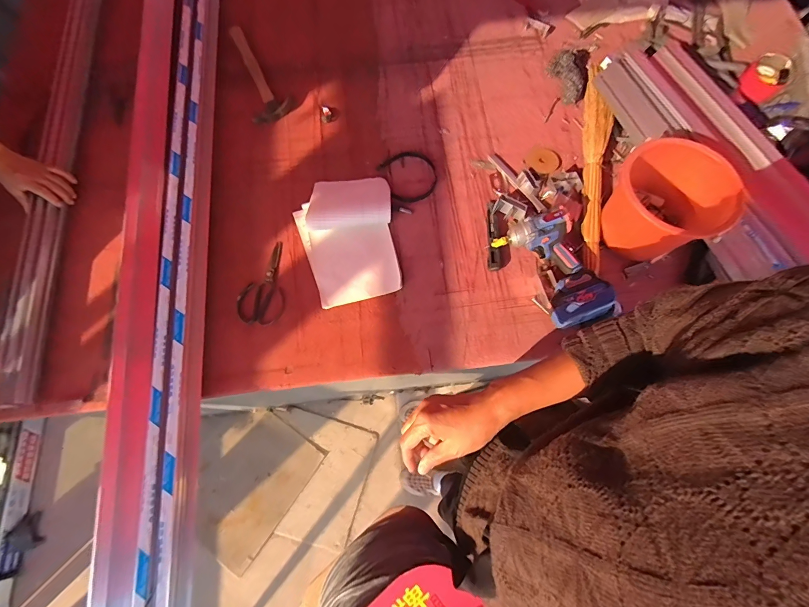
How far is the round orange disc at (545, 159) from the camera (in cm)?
92.1
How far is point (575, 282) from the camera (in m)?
0.731
